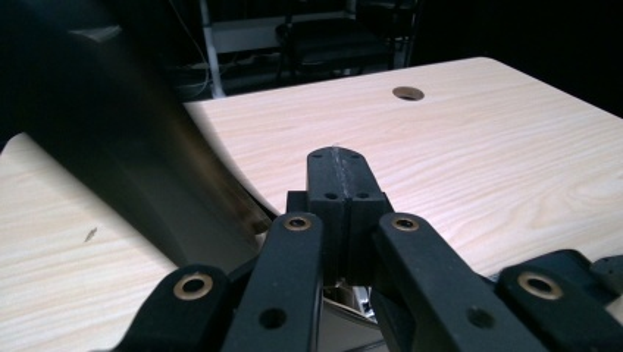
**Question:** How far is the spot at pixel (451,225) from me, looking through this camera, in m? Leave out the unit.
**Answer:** 0.306

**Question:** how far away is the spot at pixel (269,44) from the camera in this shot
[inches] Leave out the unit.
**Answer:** 64.0

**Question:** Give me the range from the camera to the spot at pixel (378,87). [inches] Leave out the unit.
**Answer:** 20.5

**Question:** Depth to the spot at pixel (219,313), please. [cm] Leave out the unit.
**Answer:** 5.5

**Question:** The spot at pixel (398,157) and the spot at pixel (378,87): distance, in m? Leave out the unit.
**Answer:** 0.184

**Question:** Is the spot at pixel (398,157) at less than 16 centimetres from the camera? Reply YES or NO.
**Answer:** NO.

